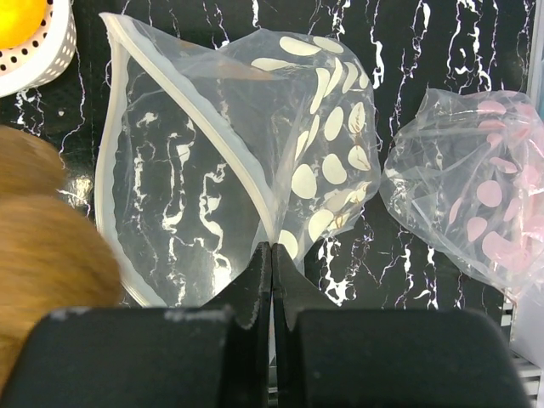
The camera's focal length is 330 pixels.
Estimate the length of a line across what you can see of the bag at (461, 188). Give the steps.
True size ≈ 20.0 cm
Endpoints: (461, 96), (461, 270)
Apparent size = 270 - 96 = 174 px
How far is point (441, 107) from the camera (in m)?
0.36
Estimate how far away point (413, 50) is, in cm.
38.4
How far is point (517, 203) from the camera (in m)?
0.33
